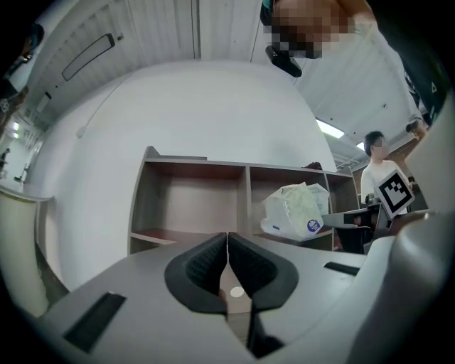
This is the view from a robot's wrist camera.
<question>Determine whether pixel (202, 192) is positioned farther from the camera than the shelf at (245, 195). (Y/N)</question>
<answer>Y.</answer>
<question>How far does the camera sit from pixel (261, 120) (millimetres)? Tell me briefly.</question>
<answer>Approximately 559 mm.</answer>
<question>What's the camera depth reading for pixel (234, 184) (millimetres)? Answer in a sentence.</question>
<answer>I'd say 418 mm.</answer>
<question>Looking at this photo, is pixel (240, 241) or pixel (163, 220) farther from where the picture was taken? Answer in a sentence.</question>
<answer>Pixel (163, 220) is further.</answer>
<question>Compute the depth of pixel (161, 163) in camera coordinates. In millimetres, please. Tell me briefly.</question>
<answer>292 mm from the camera.</answer>
